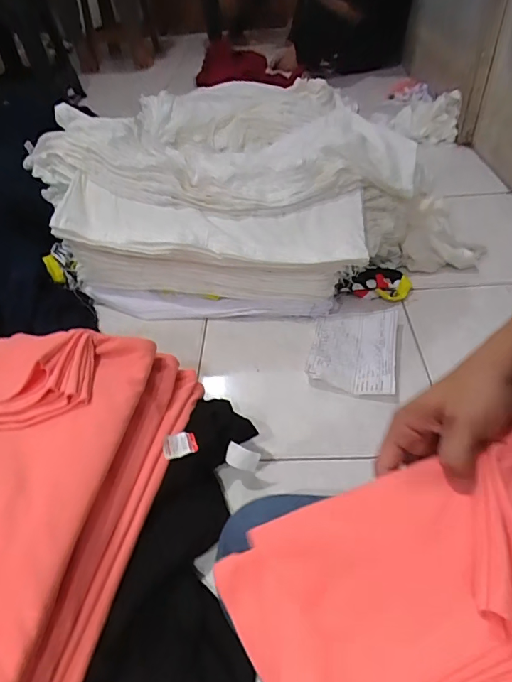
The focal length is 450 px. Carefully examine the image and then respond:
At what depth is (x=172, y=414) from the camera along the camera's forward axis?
634 mm

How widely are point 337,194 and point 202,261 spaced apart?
0.911 ft

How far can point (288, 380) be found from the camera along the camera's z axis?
0.77 m

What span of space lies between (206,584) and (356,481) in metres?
0.24

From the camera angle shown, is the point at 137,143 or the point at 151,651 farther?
the point at 137,143

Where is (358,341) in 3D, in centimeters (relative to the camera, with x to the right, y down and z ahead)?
(18.8, 0.1, 82.0)

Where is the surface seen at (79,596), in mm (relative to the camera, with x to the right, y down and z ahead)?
(-188, 272, 474)

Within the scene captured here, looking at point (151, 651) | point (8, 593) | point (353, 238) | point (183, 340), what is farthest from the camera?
point (183, 340)

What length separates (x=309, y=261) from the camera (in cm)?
78.1

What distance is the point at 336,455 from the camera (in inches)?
26.09

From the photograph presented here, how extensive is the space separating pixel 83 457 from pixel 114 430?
47mm

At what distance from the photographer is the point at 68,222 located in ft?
2.64

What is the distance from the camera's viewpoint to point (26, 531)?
18.35 inches

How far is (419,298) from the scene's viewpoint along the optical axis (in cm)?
91.9

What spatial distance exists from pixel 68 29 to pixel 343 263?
199.0cm

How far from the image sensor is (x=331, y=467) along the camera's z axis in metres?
0.65

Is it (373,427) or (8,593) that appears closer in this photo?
(8,593)

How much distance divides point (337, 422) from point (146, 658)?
0.40 meters

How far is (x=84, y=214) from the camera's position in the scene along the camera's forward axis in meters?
0.83

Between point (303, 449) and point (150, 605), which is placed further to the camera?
point (303, 449)

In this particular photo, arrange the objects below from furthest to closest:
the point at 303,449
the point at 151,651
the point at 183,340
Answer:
the point at 183,340
the point at 303,449
the point at 151,651

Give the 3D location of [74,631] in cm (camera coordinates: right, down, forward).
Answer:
(-18.9, 30.2, 46.2)

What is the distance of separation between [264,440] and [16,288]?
55.9cm
